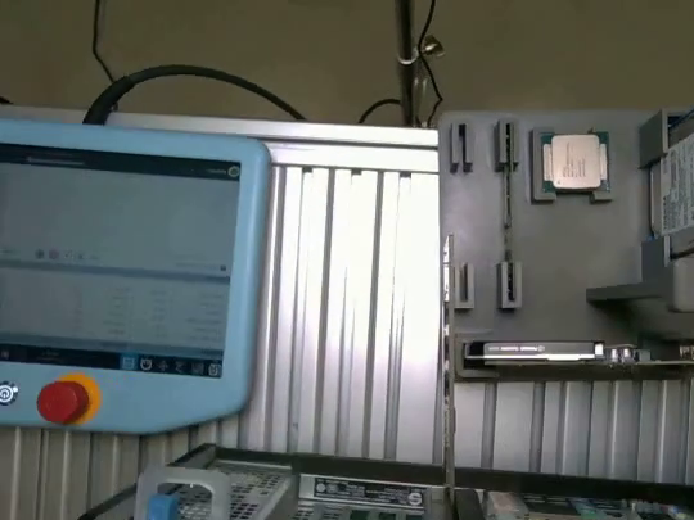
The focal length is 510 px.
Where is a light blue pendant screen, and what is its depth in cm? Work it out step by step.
Pixel: (122, 270)
Opposite edges: (114, 431), (136, 129)
Apparent size = √((136 − 114)² + (431 − 129)²) = 303 px
Real size ≈ 22.6 cm
Distance = focal length × real size / apparent size = 510 × 22.6 / 303 = 38.0 cm
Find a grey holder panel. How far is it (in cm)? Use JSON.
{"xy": [554, 256], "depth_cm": 40.6}
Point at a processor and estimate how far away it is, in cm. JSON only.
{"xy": [573, 163], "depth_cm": 39.4}
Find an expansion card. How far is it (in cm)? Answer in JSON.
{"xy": [578, 353], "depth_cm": 32.7}
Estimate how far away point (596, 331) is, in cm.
40.5
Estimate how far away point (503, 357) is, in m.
0.332
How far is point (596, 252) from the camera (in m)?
0.406
